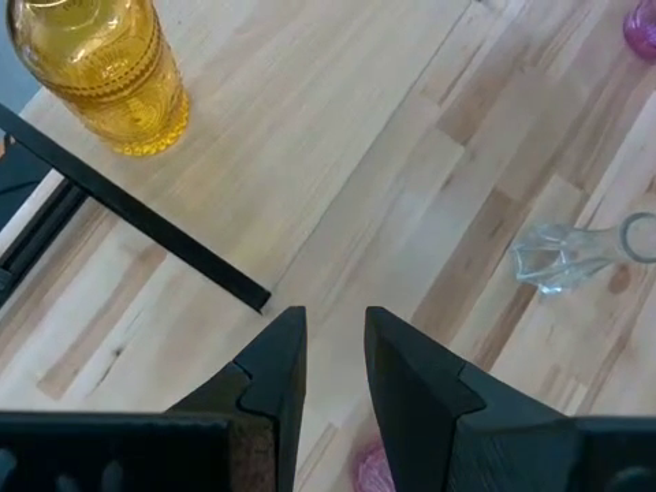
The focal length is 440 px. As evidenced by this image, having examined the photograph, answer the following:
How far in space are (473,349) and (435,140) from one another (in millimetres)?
209

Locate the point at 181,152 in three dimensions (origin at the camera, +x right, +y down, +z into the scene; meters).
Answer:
(-0.094, -0.059, 0.276)

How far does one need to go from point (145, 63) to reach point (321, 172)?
121mm

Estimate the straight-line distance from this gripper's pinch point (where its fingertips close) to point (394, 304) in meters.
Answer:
0.32

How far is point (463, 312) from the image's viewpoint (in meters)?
0.43

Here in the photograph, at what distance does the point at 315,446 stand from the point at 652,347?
339 millimetres

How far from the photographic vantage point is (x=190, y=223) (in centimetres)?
26.9

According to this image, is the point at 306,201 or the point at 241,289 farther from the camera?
the point at 306,201

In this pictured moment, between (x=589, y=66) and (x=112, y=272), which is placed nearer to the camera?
(x=112, y=272)

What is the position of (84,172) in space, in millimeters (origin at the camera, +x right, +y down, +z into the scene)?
(-135, -41, 236)

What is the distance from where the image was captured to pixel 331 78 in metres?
0.29

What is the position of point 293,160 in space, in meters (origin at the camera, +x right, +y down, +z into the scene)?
(-0.023, -0.055, 0.283)

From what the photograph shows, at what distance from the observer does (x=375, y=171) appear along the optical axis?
1.454ft

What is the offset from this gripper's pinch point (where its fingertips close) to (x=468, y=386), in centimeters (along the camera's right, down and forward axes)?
(1.8, 0.1, -4.2)

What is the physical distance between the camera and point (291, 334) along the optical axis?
0.284ft

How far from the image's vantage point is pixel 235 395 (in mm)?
62

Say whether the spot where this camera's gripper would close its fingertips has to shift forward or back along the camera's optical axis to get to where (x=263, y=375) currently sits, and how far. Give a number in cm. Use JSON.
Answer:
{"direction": "back", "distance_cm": 4.0}

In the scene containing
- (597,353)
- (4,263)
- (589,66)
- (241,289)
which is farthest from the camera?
(589,66)

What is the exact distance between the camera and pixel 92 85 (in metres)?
0.19

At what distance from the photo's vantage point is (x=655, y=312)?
0.45 meters

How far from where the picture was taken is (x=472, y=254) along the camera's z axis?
440 mm

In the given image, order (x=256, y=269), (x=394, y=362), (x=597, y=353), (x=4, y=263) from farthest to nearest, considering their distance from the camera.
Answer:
(x=597, y=353)
(x=4, y=263)
(x=256, y=269)
(x=394, y=362)

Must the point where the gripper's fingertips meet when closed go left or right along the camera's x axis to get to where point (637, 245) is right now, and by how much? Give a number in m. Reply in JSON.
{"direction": "right", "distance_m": 0.213}

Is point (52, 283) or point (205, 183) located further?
point (52, 283)

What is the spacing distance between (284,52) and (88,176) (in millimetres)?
150

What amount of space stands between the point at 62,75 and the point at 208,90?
0.11m

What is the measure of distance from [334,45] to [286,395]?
0.28 m
